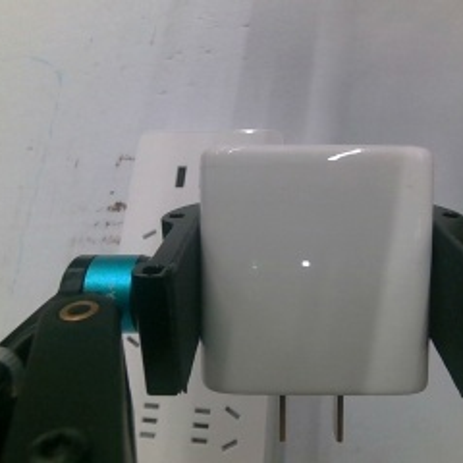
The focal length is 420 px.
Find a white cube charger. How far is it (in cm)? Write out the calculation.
Position in the image: (315, 211)
Opposite edges: (203, 270), (429, 270)
Size in pixels = 429 - 203 = 226 px
Actual size ≈ 4.1 cm
Distance = focal length * actual size / size in pixels = 420 * 4.1 / 226 = 7.6 cm
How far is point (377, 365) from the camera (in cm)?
7.7
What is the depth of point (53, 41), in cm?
31.2
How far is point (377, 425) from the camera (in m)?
0.209
